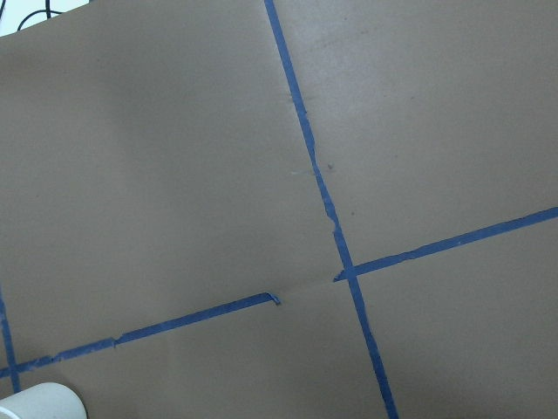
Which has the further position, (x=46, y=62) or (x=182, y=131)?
(x=46, y=62)

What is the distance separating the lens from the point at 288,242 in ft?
1.402

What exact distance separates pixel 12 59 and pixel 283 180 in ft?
1.245

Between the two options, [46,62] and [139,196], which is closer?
[139,196]

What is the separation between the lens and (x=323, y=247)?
1.383 ft

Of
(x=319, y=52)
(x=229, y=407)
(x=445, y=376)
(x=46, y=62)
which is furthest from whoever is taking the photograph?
(x=46, y=62)

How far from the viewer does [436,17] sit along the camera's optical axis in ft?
1.423

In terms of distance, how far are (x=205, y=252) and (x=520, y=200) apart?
0.328m

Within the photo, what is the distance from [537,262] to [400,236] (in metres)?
0.131

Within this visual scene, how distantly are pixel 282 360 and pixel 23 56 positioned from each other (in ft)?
1.578

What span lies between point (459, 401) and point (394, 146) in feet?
0.848

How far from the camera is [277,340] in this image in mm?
417

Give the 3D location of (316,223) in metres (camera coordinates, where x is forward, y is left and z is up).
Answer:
(0.426, -0.038, -0.017)

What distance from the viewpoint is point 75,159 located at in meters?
0.474

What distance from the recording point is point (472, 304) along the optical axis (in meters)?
0.395

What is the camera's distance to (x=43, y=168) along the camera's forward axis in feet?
1.571

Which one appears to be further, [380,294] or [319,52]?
[319,52]

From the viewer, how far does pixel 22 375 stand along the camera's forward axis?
0.452 meters

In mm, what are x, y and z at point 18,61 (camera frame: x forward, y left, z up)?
(501, 327, 183)

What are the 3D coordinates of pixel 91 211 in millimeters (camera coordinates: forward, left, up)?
(464, 216, -4)

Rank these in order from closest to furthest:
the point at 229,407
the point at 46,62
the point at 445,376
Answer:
the point at 445,376, the point at 229,407, the point at 46,62

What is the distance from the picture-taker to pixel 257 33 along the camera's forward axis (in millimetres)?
460

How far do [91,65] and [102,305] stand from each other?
0.933ft
